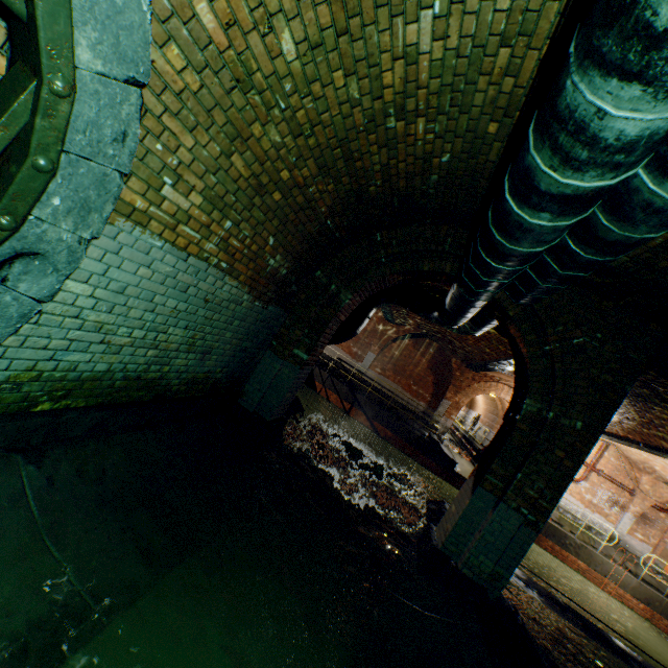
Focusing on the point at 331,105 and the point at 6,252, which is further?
the point at 331,105

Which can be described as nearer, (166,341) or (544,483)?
(166,341)

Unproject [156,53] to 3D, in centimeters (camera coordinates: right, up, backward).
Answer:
(-100, 157, -187)

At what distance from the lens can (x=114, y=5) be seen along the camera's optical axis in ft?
4.65

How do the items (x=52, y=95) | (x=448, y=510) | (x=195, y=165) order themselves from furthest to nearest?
(x=448, y=510), (x=195, y=165), (x=52, y=95)

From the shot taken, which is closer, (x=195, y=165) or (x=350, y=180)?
(x=195, y=165)

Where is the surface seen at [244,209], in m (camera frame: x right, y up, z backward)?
(-0.87, 1.22, -3.26)

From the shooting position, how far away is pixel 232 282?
12.6 ft

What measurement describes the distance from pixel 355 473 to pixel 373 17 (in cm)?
1799

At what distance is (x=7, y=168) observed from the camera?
138cm

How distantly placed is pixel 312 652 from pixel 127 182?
4.01 meters

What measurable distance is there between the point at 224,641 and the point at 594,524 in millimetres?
21313

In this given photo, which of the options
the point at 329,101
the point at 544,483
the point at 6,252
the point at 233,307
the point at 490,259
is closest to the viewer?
the point at 6,252

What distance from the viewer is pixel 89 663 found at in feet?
6.58

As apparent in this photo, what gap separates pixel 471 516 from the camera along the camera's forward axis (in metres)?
4.80

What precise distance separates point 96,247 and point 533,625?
70.2 feet

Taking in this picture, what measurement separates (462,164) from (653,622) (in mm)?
21395

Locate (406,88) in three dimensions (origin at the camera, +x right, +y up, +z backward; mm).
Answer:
(599, 2028, -2756)

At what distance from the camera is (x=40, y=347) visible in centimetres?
235

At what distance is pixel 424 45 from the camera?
2.40 m

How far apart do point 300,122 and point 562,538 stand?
1971cm

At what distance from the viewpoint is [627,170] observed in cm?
176

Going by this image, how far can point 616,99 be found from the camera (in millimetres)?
1354
